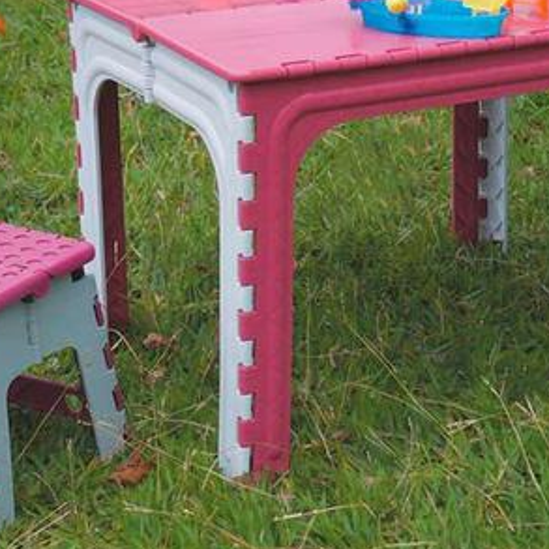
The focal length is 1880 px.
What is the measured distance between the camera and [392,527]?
3055 mm

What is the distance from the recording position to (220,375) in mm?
3330

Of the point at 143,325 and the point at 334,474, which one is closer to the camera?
the point at 334,474

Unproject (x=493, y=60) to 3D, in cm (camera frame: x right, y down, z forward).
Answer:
(36, -35, 308)

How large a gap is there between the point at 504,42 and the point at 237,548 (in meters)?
0.92

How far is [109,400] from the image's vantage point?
3.27 meters

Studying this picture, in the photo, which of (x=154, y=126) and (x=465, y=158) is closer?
(x=465, y=158)

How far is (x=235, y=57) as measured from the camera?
9.69 feet

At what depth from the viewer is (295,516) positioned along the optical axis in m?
3.07

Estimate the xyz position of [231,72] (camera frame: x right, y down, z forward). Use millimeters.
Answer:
(-66, -309, 2869)

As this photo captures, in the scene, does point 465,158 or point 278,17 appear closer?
point 278,17

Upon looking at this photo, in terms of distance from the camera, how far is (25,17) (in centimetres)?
569

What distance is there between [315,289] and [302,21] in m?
0.83

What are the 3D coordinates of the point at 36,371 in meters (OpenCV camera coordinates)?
(-0.46, 0.19, 3.68)

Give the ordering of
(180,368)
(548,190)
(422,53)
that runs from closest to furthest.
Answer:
(422,53), (180,368), (548,190)

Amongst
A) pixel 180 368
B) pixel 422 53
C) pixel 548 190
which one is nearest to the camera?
pixel 422 53

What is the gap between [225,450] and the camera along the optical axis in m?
3.20

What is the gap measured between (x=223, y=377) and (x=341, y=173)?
141 centimetres

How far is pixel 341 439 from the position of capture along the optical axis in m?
3.33

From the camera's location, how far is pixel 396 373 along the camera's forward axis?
352 cm

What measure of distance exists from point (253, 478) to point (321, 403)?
0.96 feet

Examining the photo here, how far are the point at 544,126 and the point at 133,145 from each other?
1.04 metres

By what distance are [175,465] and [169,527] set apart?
195mm
